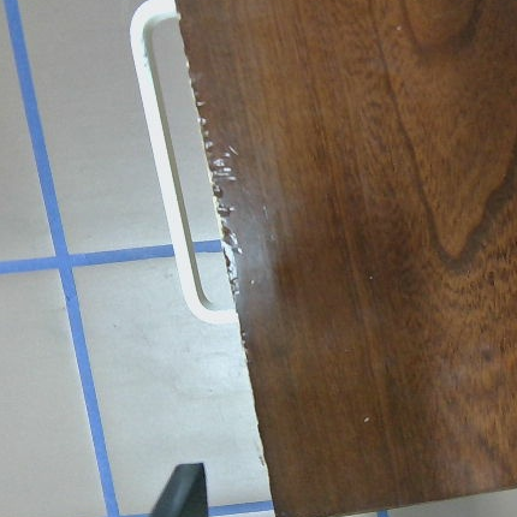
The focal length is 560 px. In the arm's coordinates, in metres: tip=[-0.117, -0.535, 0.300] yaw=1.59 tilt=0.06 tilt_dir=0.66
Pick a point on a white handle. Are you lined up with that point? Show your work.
White handle: pixel (159, 9)
Spot straight below the gripper: (350, 365)
Offset right in the image ~ -0.088 m
Offset up in the image ~ 0.168 m
Image right, in the arm's axes = (cos(yaw), sin(yaw)) = (cos(1.59), sin(1.59)) = (-0.019, 1.000)
Image up, in the arm's axes = (-sin(yaw), cos(yaw)) = (-1.000, -0.019)
Move = offset right * image right + offset up * image up = -0.088 * (-0.019, 1.000) + 0.168 * (-1.000, -0.019) = (-0.166, -0.091) m
New position = tip + move = (-0.117, -0.535) + (-0.166, -0.091) = (-0.283, -0.626) m
Distance to move = sqrt((-0.166)**2 + (-0.091)**2) = 0.189 m
Lined up (within 0.02 m)? 0.189 >= 0.02, so no
